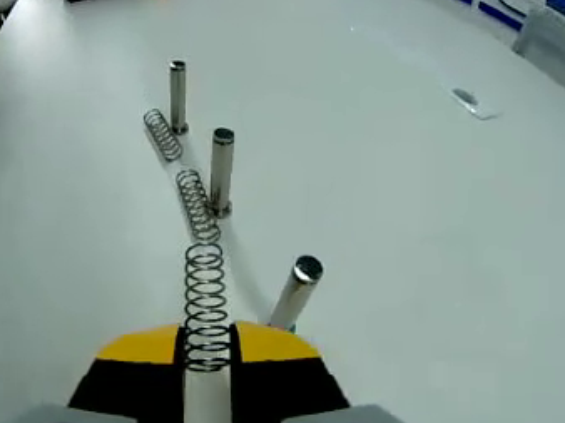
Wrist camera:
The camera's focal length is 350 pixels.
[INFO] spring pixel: (206, 300)
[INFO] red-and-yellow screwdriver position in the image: Not in the image
